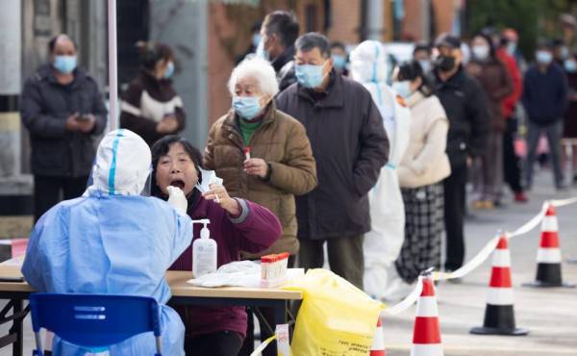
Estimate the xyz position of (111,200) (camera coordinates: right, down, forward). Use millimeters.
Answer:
(-731, 93, 11689)

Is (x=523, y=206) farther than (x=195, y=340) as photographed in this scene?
Yes

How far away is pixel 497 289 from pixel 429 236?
3.54m

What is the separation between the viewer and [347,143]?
17928 millimetres

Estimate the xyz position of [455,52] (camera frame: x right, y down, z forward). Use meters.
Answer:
(1.49, -1.12, 25.36)

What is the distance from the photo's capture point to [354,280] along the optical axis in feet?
59.5

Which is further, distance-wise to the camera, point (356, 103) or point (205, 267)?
point (356, 103)

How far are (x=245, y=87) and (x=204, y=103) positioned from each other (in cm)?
2205

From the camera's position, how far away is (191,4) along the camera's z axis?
37368 mm

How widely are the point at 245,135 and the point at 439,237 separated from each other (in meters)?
6.83

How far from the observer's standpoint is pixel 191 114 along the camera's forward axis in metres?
37.2

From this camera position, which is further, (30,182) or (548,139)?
(548,139)

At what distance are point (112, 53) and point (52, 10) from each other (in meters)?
13.1

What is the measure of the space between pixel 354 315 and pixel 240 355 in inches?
95.8

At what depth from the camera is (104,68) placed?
29274 mm

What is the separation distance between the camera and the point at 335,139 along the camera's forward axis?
1786 cm

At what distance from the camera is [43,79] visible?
2281cm

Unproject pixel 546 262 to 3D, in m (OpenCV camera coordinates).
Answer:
(2.12, 0.69, 23.26)

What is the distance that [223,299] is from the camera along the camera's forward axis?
11986 mm

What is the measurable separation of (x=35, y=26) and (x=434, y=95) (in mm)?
5585

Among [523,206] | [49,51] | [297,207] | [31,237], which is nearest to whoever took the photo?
[31,237]

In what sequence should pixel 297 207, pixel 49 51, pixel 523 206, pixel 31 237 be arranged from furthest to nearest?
pixel 523 206 → pixel 49 51 → pixel 297 207 → pixel 31 237

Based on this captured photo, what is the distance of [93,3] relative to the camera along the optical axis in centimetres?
2900
